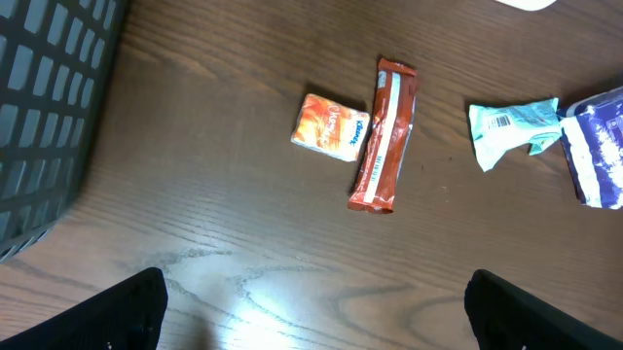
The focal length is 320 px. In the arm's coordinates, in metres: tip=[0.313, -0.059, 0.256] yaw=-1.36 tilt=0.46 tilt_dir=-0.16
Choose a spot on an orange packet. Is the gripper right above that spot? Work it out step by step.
Orange packet: pixel (373, 195)
Going straight down, the gripper lands at: (272, 198)
Gap right in the picture ≈ 0.108 m
Gap up in the picture ≈ 0.004 m
Picture right, in the arm's axes = (cos(yaw), sin(yaw)) = (cos(-1.36), sin(-1.36)) = (0.209, -0.978)
Picture up, in the arm's axes = (-sin(yaw), cos(yaw)) = (0.978, 0.209)
Move = gap right · picture right + gap up · picture up = 0.108 · (0.209, -0.978) + 0.004 · (0.978, 0.209) = (0.026, -0.105) m
Goal = tip + move = (0.313, -0.059) + (0.026, -0.105) = (0.339, -0.164) m
Length of the move = √(0.026² + (-0.105)²) = 0.108 m
Lined up (within 0.02 m)? 0.108 ≥ 0.02, so no
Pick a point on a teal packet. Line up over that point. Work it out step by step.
Teal packet: pixel (507, 126)
Going straight down, the gripper lands at: (272, 198)
Gap right in the picture ≈ 0.268 m
Gap up in the picture ≈ 0.084 m
Picture right, in the arm's axes = (cos(yaw), sin(yaw)) = (cos(-1.36), sin(-1.36)) = (0.209, -0.978)
Picture up, in the arm's axes = (-sin(yaw), cos(yaw)) = (0.978, 0.209)
Move = gap right · picture right + gap up · picture up = 0.268 · (0.209, -0.978) + 0.084 · (0.978, 0.209) = (0.138, -0.245) m
Goal = tip + move = (0.313, -0.059) + (0.138, -0.245) = (0.451, -0.304) m
Length of the move = √(0.138² + (-0.245)²) = 0.281 m
Lined up before moving (within 0.02 m)? 0.281 ≥ 0.02, so no
